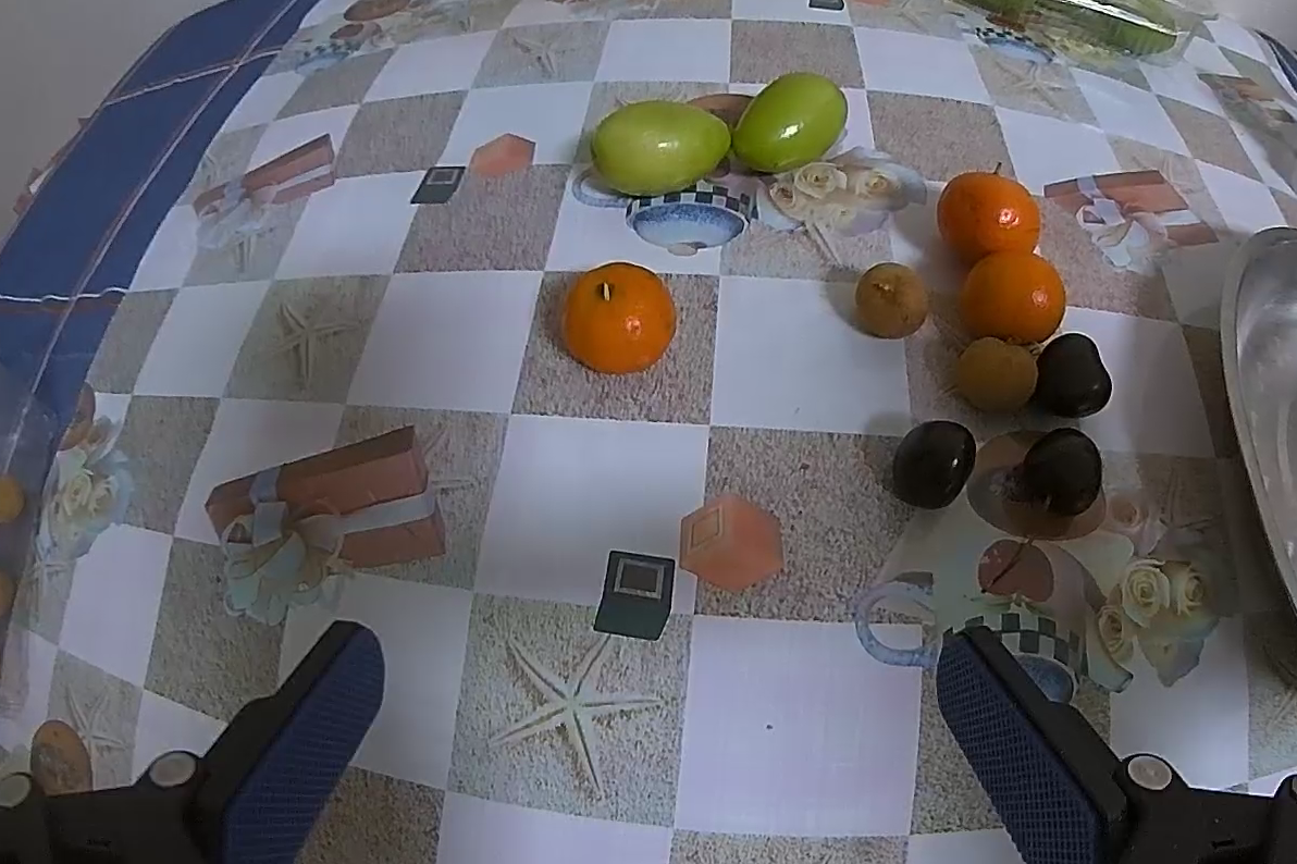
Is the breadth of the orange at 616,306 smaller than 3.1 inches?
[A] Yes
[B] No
A

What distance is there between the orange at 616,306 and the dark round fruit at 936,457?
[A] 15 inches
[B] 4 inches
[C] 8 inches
B

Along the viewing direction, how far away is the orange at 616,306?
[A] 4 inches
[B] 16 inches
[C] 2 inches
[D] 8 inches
D

